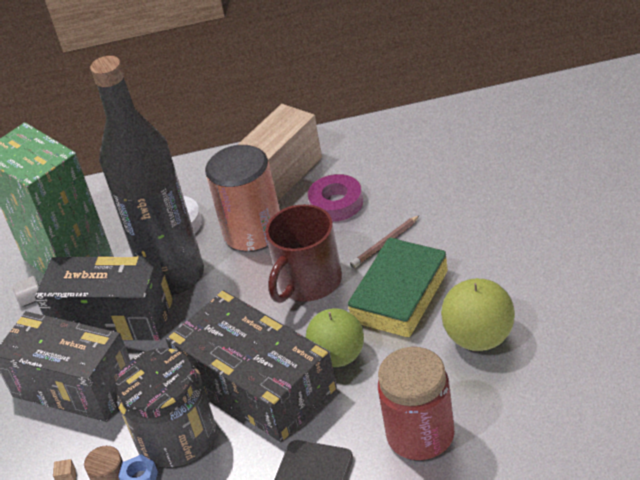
how far is the block at [64, 470] from the plug at [26, 290] in real life
In meters, please. Digits only. Answer: 0.28
how far is pixel [72, 306] from the bottle at [145, 183] in real life
In meters, please. Digits only. Answer: 0.17
how far is pixel [178, 358] from pixel [146, 199] in real life
In meters, please. Digits only. Answer: 0.20
how far is pixel [161, 250] from pixel [422, 352] in real life
In meters, please. Digits only. Answer: 0.36
how far is pixel [311, 38] from pixel [166, 267] in real life
In meters, please. Digits only. Answer: 1.72
From this vantage point, how far off is pixel [422, 352]? In meters, please. Digits only. Answer: 1.15
